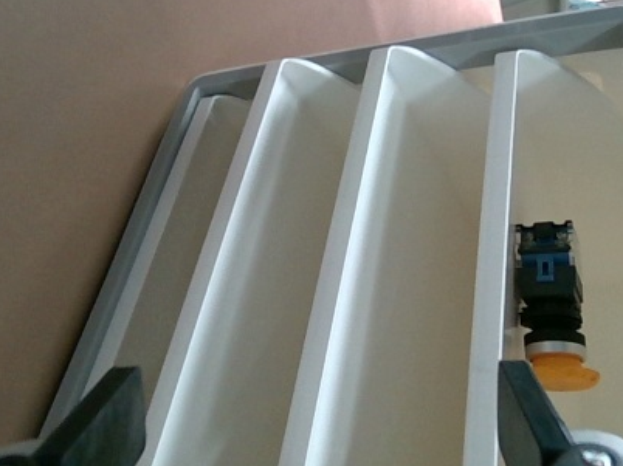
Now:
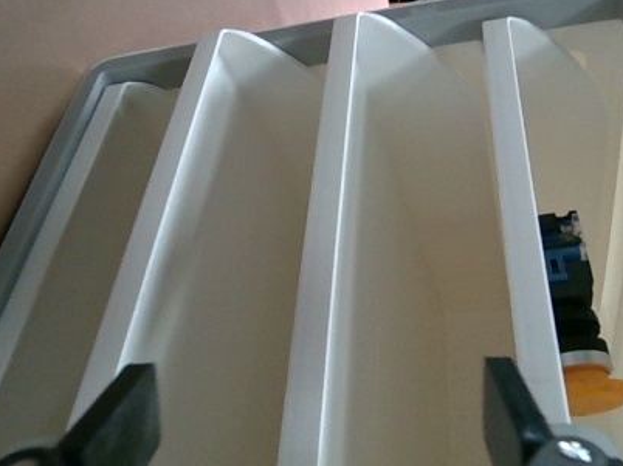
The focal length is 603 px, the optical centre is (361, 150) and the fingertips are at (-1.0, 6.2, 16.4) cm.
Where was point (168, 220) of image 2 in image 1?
[233, 224]
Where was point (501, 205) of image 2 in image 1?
[481, 222]
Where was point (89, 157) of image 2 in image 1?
[185, 161]
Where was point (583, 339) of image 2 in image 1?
[563, 332]
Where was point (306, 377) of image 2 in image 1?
[314, 364]
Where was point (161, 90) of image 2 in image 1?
[242, 101]
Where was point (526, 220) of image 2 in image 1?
[497, 237]
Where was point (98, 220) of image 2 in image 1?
[192, 213]
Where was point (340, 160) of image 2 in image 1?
[360, 178]
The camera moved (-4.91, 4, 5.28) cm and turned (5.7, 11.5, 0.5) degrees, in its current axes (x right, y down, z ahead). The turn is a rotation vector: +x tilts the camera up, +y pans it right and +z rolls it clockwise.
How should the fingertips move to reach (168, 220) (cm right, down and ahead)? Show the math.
Match in image 1: (233, 224)
Lens distortion: small
Corrected for the turn = (233, 224) rotated by (-5.7, -11.5, -0.5) degrees = (96, 295)
Disparity in y = 295 - 220 = 75 px
Pixels from centre = 295 - 150 = 145 px
Depth = (focal length × move down - pixels from centre × move ahead) / disparity = (603 × 4 - 145 × 5.28) / 75 = (2412 - 765.6) / 75 = 1646.4 / 75 = 22.0 cm
Right of the camera = (x - centre x) × depth / focal length = (168 - 361) × 22.0 / 603 = -7.0 cm
Down from the camera = (y - centre y) × depth / focal length = (220 - 150) × 22.0 / 603 = 2.6 cm
From the fingertips = (right, down, depth) - fingertips = (-7.0, 2.6, 22.0) - (-1.0, 6.2, 16.4) = (-6.0, -3.6, 5.6) cm
Between the fingers? no
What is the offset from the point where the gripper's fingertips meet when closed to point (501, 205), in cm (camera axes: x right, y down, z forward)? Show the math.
Match in image 1: (481, 222)
Lens distortion: small
Corrected for the turn = (481, 222) rotated by (-5.7, -11.5, -0.5) degrees = (360, 281)
Disparity in x = 360 - 501 = -141 px
Pixels from centre = 360 - 361 = -1 px
Depth = (focal length × move right - pixels from centre × move ahead) / disparity = (603 × (-4.91) - (-1) × 5.28) / (-141) = (-2960.73 - (-5.28)) / (-141) = -2955.45 / (-141) = 21.0 cm
Right of the camera = (x - centre x) × depth / focal length = (501 - 361) × 21.0 / 603 = 4.9 cm
Down from the camera = (y - centre y) × depth / focal length = (205 - 150) × 21.0 / 603 = 1.9 cm
From the fingertips = (right, down, depth) - fingertips = (4.9, 1.9, 21.0) - (-1.0, 6.2, 16.4) = (5.9, -4.3, 4.6) cm
Between the fingers? no
